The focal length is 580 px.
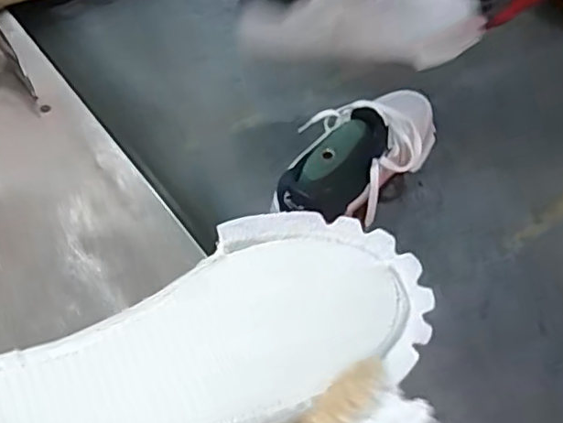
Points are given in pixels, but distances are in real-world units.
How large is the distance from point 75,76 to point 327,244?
0.575 meters

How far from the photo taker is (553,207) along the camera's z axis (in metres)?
0.750

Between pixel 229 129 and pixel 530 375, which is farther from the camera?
pixel 229 129

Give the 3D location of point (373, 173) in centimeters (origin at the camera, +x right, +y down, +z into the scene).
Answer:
(9.6, -3.8, 63.6)

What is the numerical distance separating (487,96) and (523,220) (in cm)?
23.0

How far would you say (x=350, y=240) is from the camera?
349mm

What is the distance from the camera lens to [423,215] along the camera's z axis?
0.724 metres

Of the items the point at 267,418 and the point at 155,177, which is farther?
the point at 155,177

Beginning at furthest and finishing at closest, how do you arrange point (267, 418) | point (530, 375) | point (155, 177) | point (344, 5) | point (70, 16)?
point (70, 16) > point (155, 177) > point (344, 5) > point (530, 375) > point (267, 418)

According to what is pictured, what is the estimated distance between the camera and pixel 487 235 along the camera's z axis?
0.713 m

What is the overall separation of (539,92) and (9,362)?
84.9cm

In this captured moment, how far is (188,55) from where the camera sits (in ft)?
2.754

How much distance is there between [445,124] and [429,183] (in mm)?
110

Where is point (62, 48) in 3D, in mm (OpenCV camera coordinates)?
(-302, -222, 806)

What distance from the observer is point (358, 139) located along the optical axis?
642 mm

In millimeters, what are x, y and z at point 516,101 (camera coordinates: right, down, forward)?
(336, -155, 891)

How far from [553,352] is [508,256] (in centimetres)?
12.1

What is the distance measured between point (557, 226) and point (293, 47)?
37.9 centimetres

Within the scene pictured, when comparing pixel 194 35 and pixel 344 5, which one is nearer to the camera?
pixel 344 5

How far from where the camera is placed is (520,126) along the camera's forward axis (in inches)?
34.30

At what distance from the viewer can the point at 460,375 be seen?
597 mm

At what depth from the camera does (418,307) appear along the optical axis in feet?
1.050

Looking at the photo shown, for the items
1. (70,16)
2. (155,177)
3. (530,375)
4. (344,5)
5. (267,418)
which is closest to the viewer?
(267,418)
